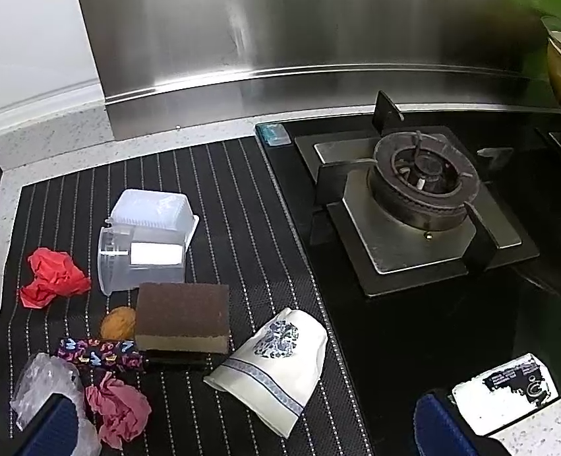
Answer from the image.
<question>I need the depth offset of the red paper ball at <54, 278> relative to the pink paper ball at <118, 410>, please. Tell me briefly.</question>
<answer>The gap is 7.2 cm.</answer>
<question>Say the depth of the gas hob at <428, 199>. Tell me briefly.</question>
<answer>About 37.5 cm.</answer>
<question>How far is the spot at pixel <92, 37> from where the picture was taken? Tell me briefly.</question>
<answer>That's 39.0 cm.</answer>
<question>Estimate the camera's range to the patterned wrapper at <100, 354>. Tell me briefly.</question>
<answer>The camera is 28.0 cm from the patterned wrapper at <100, 354>.</answer>
